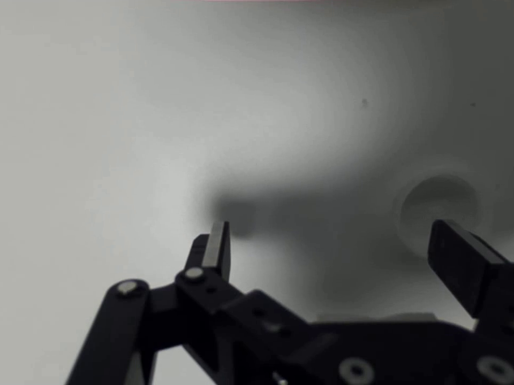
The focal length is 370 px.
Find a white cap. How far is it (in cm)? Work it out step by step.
Position in the image: (440, 200)
Edge pixels: (395, 222), (486, 188)
Apparent size = √((486 − 395)² + (222 − 188)²) = 97 px
Physical size ≈ 4.2 cm
Depth = focal length × physical size / apparent size = 370 × 4.2 / 97 = 16.0 cm
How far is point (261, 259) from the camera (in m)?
0.178
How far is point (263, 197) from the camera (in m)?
0.171
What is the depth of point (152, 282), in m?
0.186
